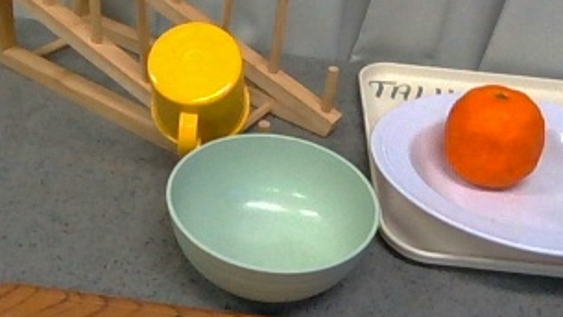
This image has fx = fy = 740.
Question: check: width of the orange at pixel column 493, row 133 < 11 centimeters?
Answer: Yes

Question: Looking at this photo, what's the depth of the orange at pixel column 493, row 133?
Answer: About 54.9 centimeters

